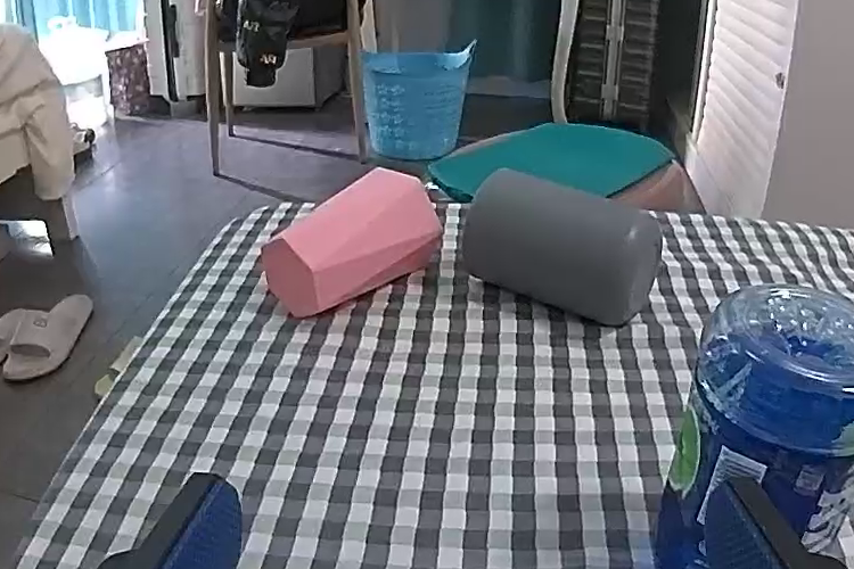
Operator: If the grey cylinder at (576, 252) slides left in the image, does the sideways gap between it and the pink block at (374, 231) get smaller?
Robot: yes
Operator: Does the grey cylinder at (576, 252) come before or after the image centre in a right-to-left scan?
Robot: before
